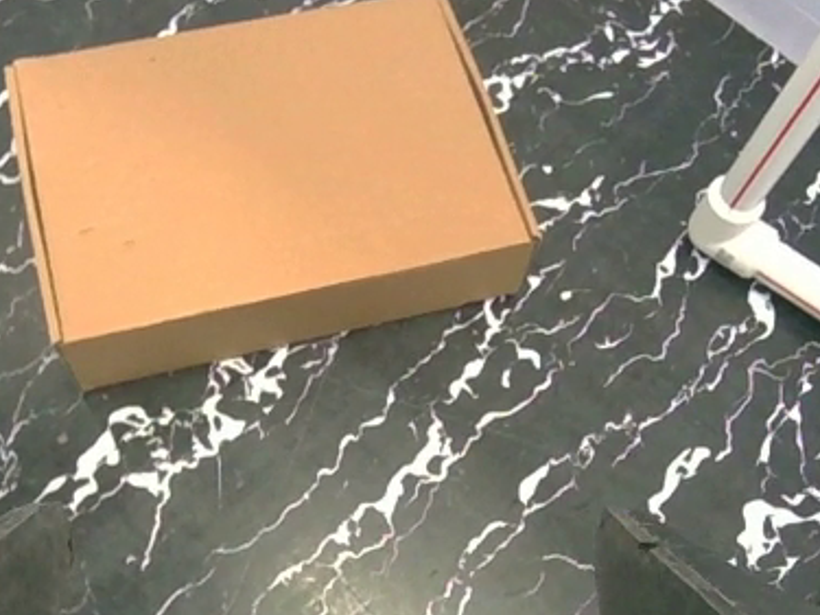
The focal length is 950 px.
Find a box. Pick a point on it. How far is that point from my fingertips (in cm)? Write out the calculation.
Where the fingertips would meet: at (325, 527), depth ≈ 14.9 cm
Box: at (267, 169), depth ≈ 52.0 cm
Forward = object depth − fingertip depth = 52.0 − 14.9 = 37.1 cm
Right of the fingertips ≈ -5.1 cm
Down from the fingertips ≈ -15.2 cm
Distance = √(forward² + right² + down²) = √(37.1² + (-5.1)² + (-15.2)²) = 40.4 cm
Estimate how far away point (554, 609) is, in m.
0.505
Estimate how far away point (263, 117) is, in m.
0.531
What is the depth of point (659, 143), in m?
0.620
